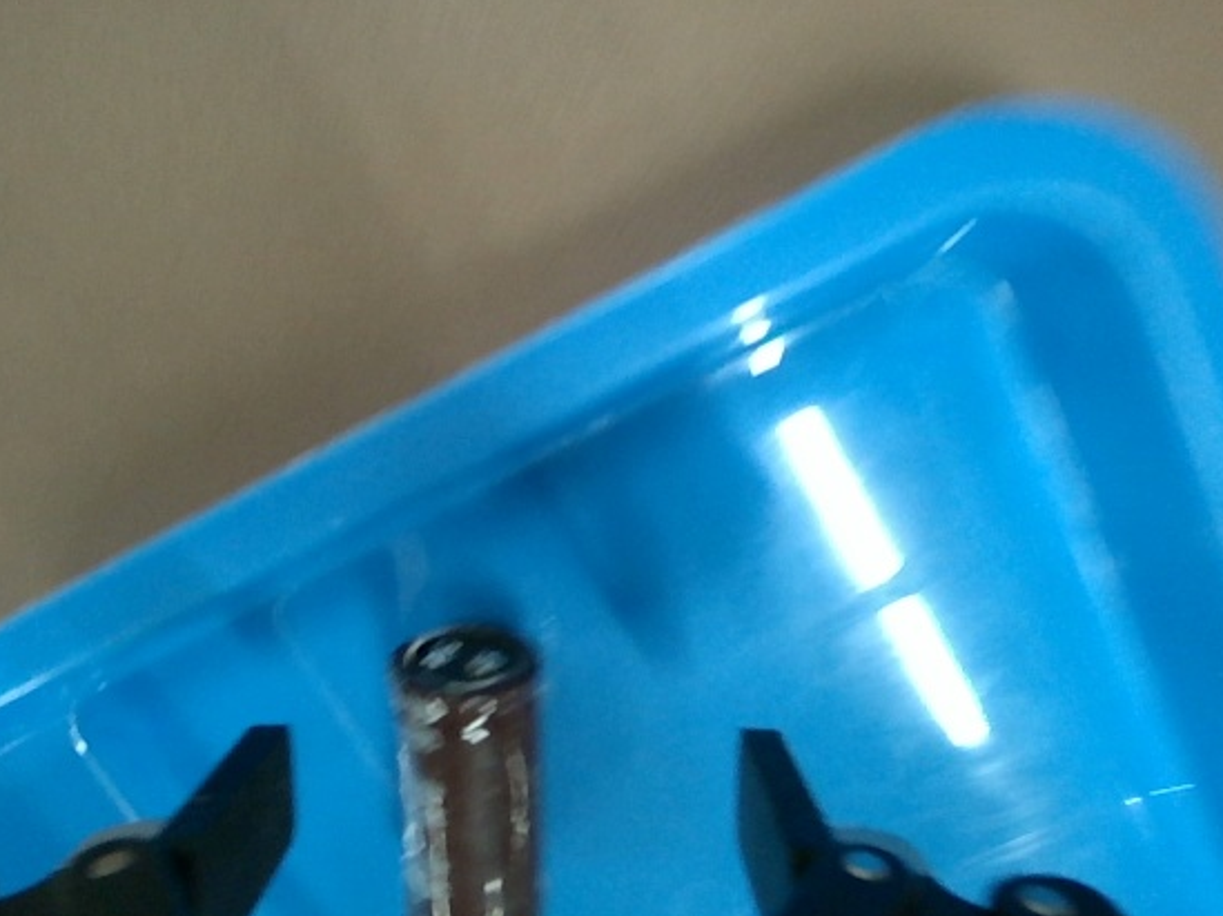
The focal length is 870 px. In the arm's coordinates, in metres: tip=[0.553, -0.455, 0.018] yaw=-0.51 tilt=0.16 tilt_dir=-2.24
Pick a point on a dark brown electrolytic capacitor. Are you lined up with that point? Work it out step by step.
Dark brown electrolytic capacitor: at (468, 807)
Spot straight below the gripper: (516, 771)
Gap right in the image ≈ -0.009 m
Gap up in the image ≈ -0.006 m
Image right, in the arm's axes = (cos(yaw), sin(yaw)) = (cos(-0.51), sin(-0.51)) = (0.873, -0.488)
Image up, in the arm's axes = (-sin(yaw), cos(yaw)) = (0.488, 0.873)
Move = gap right × image right + gap up × image up = -0.009 × (0.873, -0.488) + (-0.006) × (0.488, 0.873) = (-0.011, -0.001) m
Goal = tip + move = (0.553, -0.455) + (-0.011, -0.001) = (0.542, -0.456) m
Distance to move = √((-0.011)² + (-0.001)²) = 0.011 m
Lined up (within 0.02 m)? 0.011 < 0.02, so yes
